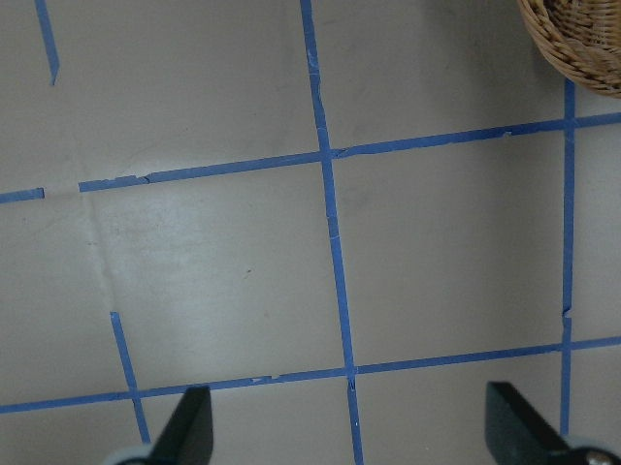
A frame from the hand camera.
Based on the wrist camera, what up or down move of the end effector aligns it with the basket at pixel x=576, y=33? According to the wrist camera, the basket sits relative to the claw's center line at 0.208 m up.
How far is the basket beyond where the jaws currently end, along the gripper axis? Along where the gripper points, the separation between its tips and the basket is 0.265 m.
In order to align with the basket, should the arm translate left or right? The basket lies to the gripper's right.
